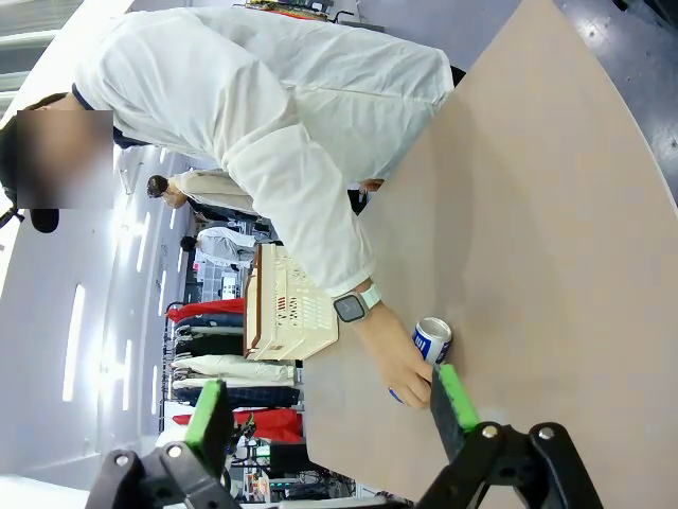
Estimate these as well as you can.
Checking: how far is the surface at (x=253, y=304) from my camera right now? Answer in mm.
1257 mm.
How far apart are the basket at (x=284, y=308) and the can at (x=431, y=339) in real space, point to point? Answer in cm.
50.8 cm.
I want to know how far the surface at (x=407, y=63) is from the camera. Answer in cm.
59.2 cm.
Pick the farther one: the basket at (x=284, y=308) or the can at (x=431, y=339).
The basket.
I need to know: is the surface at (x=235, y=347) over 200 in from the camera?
No.
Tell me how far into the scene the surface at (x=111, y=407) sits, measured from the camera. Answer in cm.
405.8 cm.
